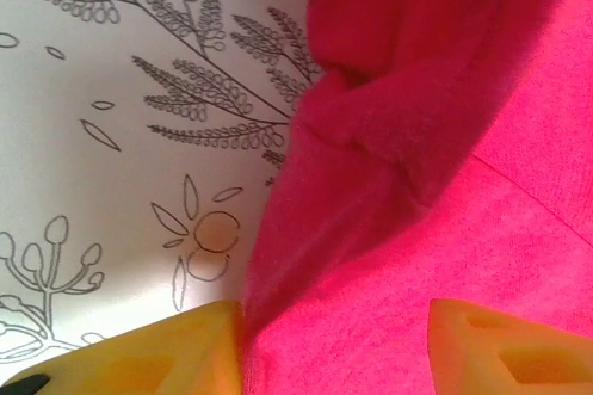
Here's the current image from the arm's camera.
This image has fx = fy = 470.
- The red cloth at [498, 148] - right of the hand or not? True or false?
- true
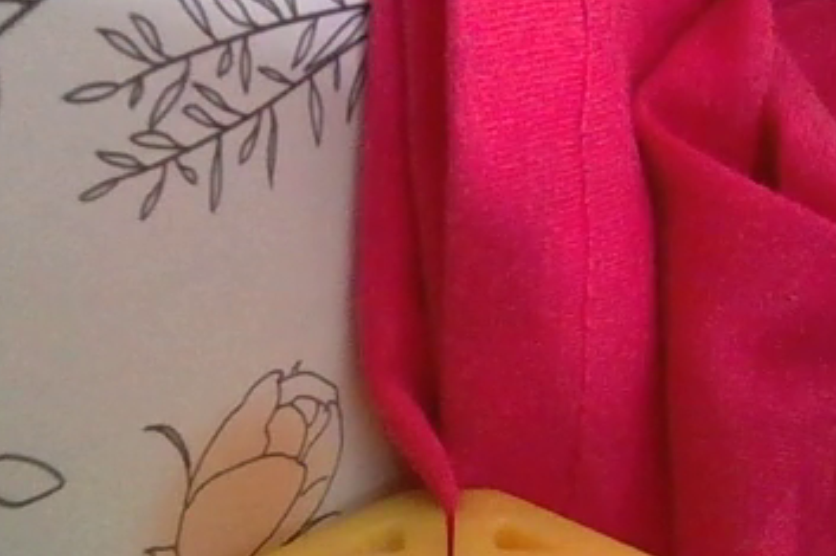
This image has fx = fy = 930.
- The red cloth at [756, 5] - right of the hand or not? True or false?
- true
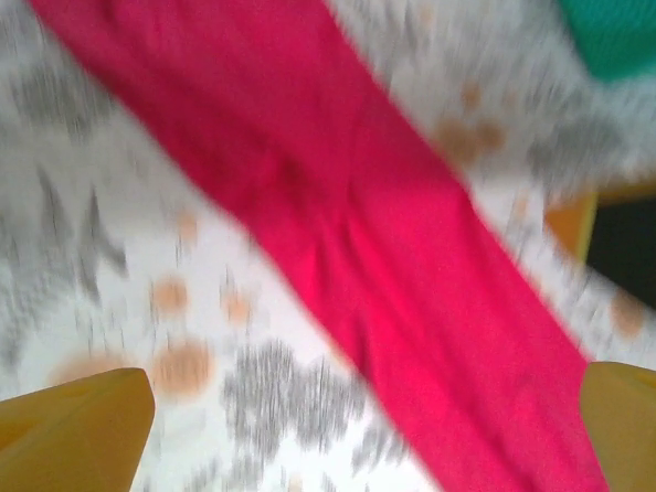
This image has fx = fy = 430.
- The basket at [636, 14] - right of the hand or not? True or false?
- true
